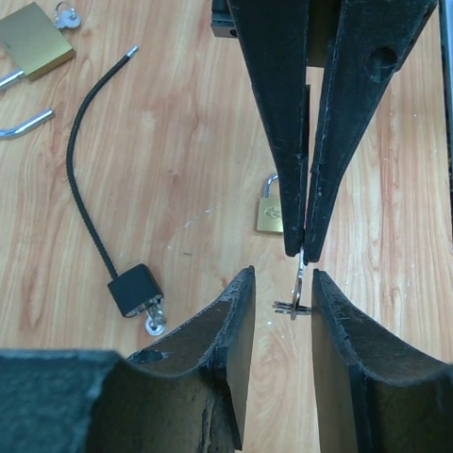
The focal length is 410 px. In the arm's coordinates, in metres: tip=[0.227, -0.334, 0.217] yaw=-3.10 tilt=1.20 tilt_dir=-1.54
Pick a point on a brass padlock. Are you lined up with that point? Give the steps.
Brass padlock: pixel (270, 216)
Where the gripper would land if lowered vertically: (274, 325)
Gap right in the image ≈ -0.006 m
Gap up in the image ≈ 0.093 m
Image right, in the arm's axes = (cos(yaw), sin(yaw)) = (cos(-3.10), sin(-3.10)) = (-0.999, -0.042)
Image up, in the arm's axes = (-sin(yaw), cos(yaw)) = (0.042, -0.999)
Move = gap right * image right + gap up * image up = -0.006 * (-0.999, -0.042) + 0.093 * (0.042, -0.999) = (0.010, -0.093) m
Target = tip + move = (0.227, -0.334) + (0.010, -0.093) = (0.237, -0.427) m
Distance to move = sqrt(0.010^2 + (-0.093)^2) = 0.094 m
Lined up (within 0.02 m)? 0.094 >= 0.02, so no
